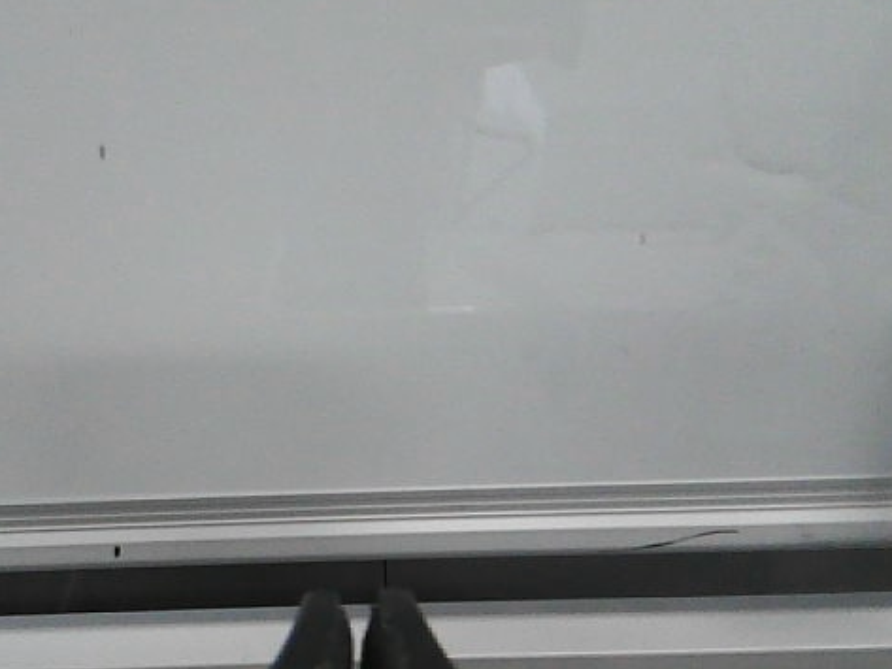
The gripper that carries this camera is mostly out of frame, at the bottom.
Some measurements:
Prompt: Estimate the gripper-frame move that brings the fingertips to the board at (x=321, y=244). Measure in centimeters.
Response: left 0.6 cm; up 3.3 cm; forward 9.5 cm

